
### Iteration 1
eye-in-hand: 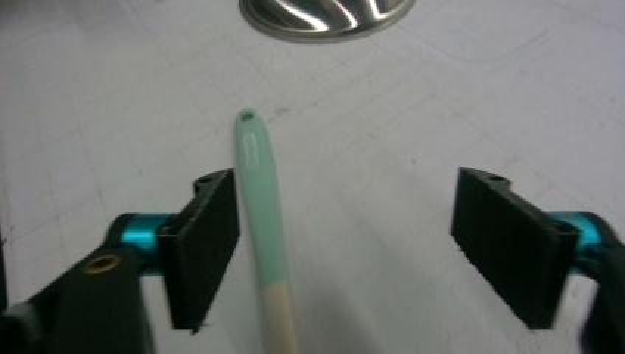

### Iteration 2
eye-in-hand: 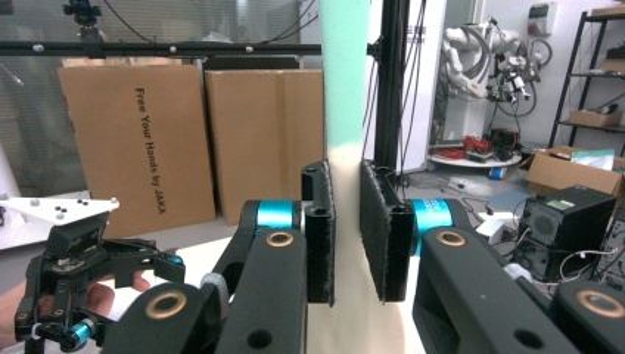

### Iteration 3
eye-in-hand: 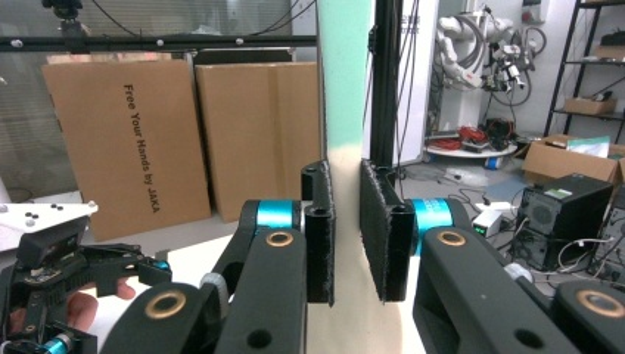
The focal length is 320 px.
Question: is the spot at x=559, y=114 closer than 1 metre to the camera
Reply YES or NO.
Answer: NO

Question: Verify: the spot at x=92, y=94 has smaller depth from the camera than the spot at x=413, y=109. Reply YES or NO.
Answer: YES

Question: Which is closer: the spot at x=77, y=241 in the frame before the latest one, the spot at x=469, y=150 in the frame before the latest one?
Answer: the spot at x=77, y=241 in the frame before the latest one

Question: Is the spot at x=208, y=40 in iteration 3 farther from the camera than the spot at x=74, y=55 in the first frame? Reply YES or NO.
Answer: YES

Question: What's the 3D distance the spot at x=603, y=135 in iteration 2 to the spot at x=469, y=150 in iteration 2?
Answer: approx. 1.02 metres

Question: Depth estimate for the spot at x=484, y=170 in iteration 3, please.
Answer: approx. 2.66 metres

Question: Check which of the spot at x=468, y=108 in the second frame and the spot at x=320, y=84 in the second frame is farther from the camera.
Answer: the spot at x=468, y=108 in the second frame

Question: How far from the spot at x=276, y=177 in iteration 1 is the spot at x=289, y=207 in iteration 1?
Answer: approx. 0.02 metres

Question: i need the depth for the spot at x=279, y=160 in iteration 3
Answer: approx. 2.04 metres

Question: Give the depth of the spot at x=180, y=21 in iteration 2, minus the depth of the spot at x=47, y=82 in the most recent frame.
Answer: 0.73 metres

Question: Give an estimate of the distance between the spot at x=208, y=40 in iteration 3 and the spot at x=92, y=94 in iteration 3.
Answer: approx. 0.77 metres

